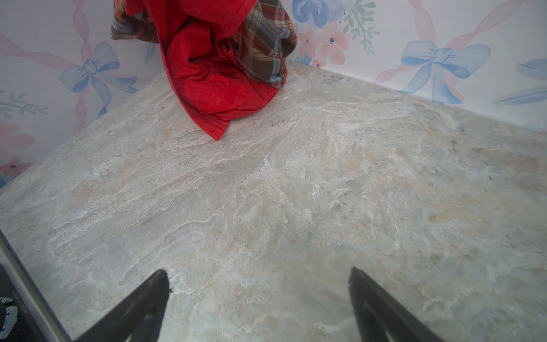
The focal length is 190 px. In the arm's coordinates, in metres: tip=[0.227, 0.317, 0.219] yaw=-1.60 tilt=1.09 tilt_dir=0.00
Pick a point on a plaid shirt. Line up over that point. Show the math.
Plaid shirt: at (263, 40)
Going straight down, the gripper lands at: (268, 302)
Gap right in the image ≈ 0.006 m (as if seen from straight overhead; perspective puts the point's pixel left of the landing spot)
Gap up in the image ≈ 0.410 m
Image right, in the arm's axes = (cos(yaw), sin(yaw)) = (cos(-1.60), sin(-1.60)) = (-0.029, -1.000)
Image up, in the arm's axes = (-sin(yaw), cos(yaw)) = (1.000, -0.029)
Move = gap right · image right + gap up · image up = 0.006 · (-0.029, -1.000) + 0.410 · (1.000, -0.029) = (0.410, -0.018) m
Goal = tip + move = (0.227, 0.317) + (0.410, -0.018) = (0.637, 0.299) m
Length of the move = √(0.410² + (-0.018)²) = 0.410 m
Lined up before the move (within 0.02 m)? 0.410 ≥ 0.02, so no
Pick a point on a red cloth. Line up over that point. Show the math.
Red cloth: at (219, 95)
Going straight down, the gripper lands at: (268, 302)
Gap right in the image ≈ -0.089 m
Gap up in the image ≈ 0.337 m
Image right, in the arm's axes = (cos(yaw), sin(yaw)) = (cos(-1.60), sin(-1.60)) = (-0.029, -1.000)
Image up, in the arm's axes = (-sin(yaw), cos(yaw)) = (1.000, -0.029)
Move = gap right · image right + gap up · image up = -0.089 · (-0.029, -1.000) + 0.337 · (1.000, -0.029) = (0.340, 0.079) m
Goal = tip + move = (0.227, 0.317) + (0.340, 0.079) = (0.567, 0.396) m
Length of the move = √(0.340² + 0.079²) = 0.349 m
Lined up before the move (within 0.02 m)? 0.349 ≥ 0.02, so no
